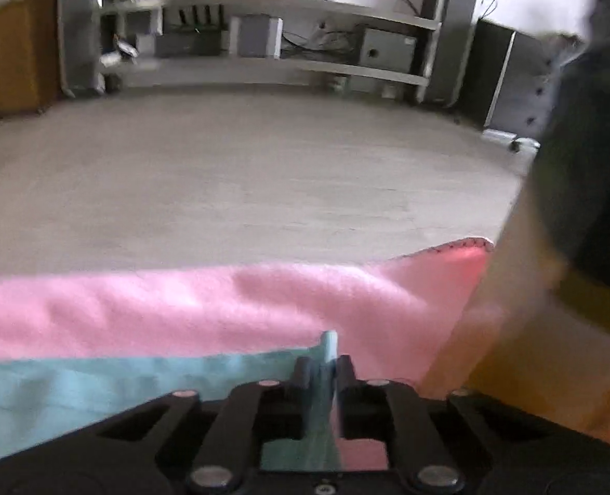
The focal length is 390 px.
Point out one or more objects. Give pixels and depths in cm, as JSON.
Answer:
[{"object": "pink blanket", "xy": [163, 309], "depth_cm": 18.4}, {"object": "tall orange-and-dark container", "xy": [606, 278], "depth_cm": 6.7}]

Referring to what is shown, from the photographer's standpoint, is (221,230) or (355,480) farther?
(221,230)

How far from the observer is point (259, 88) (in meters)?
1.903

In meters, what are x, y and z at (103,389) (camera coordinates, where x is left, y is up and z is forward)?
(0.087, -0.059, 0.141)

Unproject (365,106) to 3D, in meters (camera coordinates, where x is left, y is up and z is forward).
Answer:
(-0.293, 0.710, 1.838)

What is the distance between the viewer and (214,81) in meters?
1.883

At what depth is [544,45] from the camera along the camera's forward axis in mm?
1483

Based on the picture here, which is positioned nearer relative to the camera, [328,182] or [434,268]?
[434,268]

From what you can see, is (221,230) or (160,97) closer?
(221,230)

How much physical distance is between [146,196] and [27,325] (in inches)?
36.40

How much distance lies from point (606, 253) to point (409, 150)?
1.488 m

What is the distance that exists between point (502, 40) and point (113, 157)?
1.792m

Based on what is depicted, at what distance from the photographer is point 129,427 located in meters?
0.072

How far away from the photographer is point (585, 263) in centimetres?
7.0

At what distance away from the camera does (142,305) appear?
183 mm

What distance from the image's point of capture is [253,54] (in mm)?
1655

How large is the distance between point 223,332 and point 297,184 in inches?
39.12

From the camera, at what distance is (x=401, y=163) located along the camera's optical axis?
4.440ft
